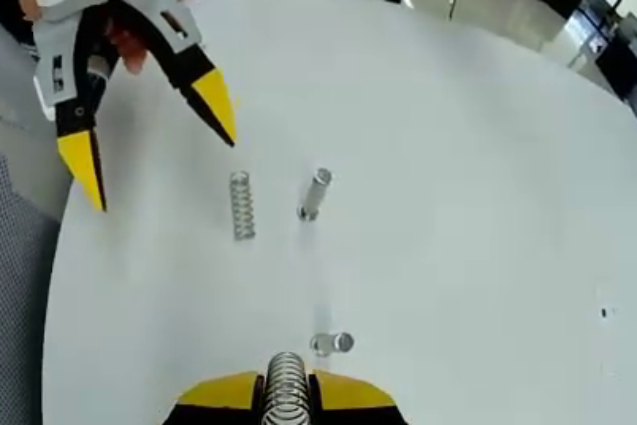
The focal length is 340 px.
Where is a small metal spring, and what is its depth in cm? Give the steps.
Location: (241, 202)
Edges: (239, 171), (245, 238)
Size in pixels = sqrt((245 - 239)^2 + (238 - 171)^2) = 67 px
True size: about 5.4 cm
Depth = focal length * true size / size in pixels = 340 * 5.4 / 67 = 27.4 cm
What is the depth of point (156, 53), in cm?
19.0
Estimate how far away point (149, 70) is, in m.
0.317
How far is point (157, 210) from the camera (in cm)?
25.5
